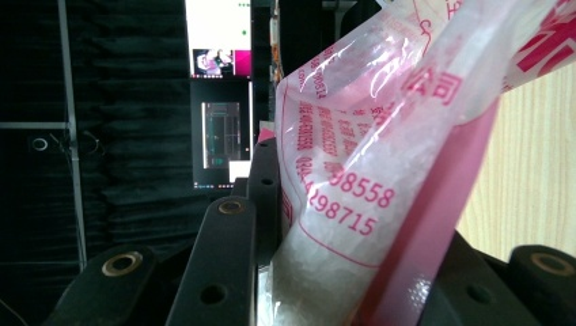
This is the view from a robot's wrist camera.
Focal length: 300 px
Operator: Estimate how far from the lens the spot at (166, 56) is.
Robot: 2.22m
Operator: How much deeper does the spot at (216, 122) sit in the image than the spot at (465, 257)?
Robot: 1.89m
Operator: How much distance separates the camera from the spot at (136, 171)?
Robot: 2.33m
